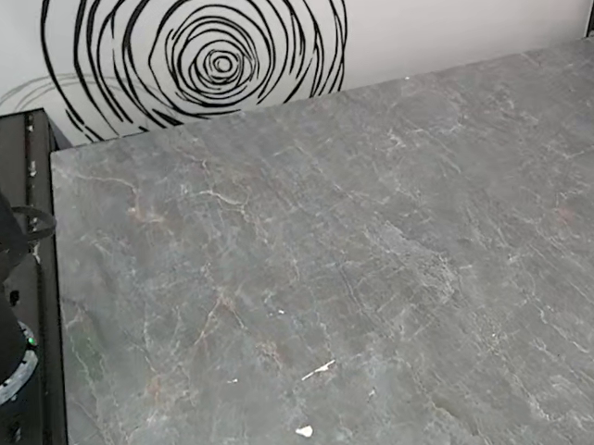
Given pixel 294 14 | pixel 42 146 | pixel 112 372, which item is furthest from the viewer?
pixel 294 14

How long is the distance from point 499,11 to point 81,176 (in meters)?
0.536

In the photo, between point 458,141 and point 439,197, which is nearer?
point 439,197

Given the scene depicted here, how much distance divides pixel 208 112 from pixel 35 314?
32.9cm

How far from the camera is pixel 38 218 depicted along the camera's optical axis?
0.590 m

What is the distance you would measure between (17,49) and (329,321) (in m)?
0.416

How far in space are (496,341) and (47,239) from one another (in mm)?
374

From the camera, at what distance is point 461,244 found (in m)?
0.523

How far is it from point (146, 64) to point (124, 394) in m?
0.373

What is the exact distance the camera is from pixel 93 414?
45.1 centimetres

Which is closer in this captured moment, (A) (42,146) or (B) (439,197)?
(B) (439,197)

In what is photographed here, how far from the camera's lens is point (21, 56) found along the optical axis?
2.229ft

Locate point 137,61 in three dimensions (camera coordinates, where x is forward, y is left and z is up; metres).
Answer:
(0.710, 0.160, 0.162)

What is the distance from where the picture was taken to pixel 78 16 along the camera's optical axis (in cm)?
67.0

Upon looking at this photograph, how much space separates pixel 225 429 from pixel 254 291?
4.38 inches

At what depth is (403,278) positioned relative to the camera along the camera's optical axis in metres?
0.503

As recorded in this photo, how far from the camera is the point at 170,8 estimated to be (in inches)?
26.95

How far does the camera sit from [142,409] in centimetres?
44.9

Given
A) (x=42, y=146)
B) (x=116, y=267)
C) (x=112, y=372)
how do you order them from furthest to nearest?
(x=42, y=146) > (x=116, y=267) > (x=112, y=372)

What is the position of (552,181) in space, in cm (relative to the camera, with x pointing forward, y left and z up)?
(57.2, -25.2, 3.7)

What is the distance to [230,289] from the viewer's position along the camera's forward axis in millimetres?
516

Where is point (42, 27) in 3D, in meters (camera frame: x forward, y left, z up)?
(0.668, 0.236, 0.180)
